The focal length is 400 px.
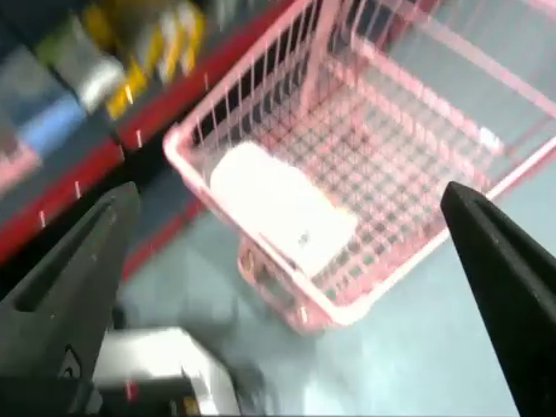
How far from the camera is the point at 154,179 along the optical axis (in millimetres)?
1160

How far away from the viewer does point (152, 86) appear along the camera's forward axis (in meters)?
0.78

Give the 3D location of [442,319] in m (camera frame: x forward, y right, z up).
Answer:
(1.163, 0.462, -0.315)

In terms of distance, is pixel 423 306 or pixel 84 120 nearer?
pixel 84 120

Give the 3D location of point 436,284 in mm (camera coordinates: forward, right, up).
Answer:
(1182, 452, -219)

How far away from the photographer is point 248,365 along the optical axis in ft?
3.70

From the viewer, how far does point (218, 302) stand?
115.9 centimetres

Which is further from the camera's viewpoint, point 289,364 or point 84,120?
point 289,364

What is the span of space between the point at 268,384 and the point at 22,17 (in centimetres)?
105.2

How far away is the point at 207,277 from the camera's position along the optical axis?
1174 millimetres

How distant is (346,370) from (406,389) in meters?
0.17

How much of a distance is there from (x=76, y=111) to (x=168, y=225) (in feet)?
1.53

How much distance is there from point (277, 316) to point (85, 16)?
2.910 feet

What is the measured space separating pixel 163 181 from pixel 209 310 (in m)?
0.40

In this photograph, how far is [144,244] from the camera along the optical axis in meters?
1.13

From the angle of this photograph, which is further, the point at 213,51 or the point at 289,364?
the point at 289,364

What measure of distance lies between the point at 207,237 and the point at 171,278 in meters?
0.16

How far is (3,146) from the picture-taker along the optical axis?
2.325 ft

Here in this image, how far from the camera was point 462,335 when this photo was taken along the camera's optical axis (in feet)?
3.79

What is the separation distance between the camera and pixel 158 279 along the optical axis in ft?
3.84

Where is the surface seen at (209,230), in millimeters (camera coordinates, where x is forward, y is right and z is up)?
(1203, -211, -65)
